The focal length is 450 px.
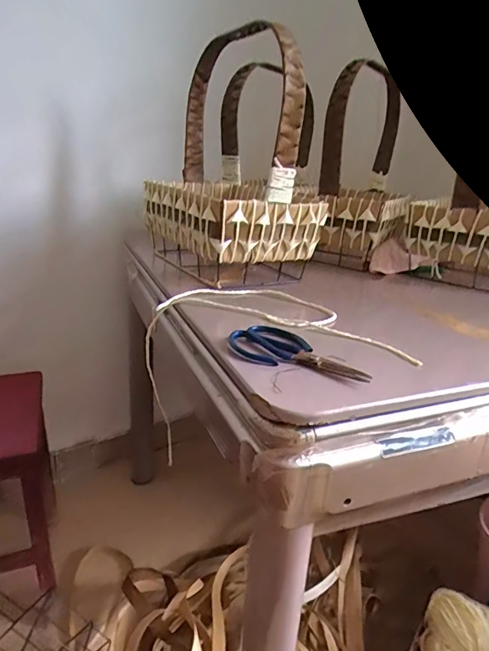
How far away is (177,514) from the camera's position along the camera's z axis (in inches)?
55.31

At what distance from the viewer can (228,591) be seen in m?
1.054

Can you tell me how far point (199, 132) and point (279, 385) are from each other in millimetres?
783

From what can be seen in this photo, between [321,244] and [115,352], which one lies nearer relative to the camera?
[321,244]

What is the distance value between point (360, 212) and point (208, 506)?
99.9 centimetres

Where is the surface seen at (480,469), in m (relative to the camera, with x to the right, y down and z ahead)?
(0.281, 0.172, 0.532)

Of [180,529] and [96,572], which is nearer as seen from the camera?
[96,572]

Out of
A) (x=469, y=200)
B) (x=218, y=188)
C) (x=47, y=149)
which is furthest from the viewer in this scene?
(x=218, y=188)

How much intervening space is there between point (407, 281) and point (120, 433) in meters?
1.025

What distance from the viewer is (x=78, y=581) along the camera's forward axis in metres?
1.090

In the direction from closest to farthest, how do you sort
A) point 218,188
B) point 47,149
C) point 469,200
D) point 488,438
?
point 488,438, point 469,200, point 47,149, point 218,188

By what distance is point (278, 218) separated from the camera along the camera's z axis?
750mm

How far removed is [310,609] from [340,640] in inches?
3.54

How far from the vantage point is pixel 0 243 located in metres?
1.089

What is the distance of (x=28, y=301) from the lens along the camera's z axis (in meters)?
1.230

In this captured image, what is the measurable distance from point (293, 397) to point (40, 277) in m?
0.998

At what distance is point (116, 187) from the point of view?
1.164 metres

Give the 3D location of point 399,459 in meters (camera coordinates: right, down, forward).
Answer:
(0.163, 0.141, 0.468)

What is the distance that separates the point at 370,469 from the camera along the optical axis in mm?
456

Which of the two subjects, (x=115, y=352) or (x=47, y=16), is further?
(x=115, y=352)

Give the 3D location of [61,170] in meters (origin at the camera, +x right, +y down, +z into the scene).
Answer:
(-0.428, -0.364, 1.047)

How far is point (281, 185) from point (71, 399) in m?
1.041

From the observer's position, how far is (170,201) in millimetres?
825
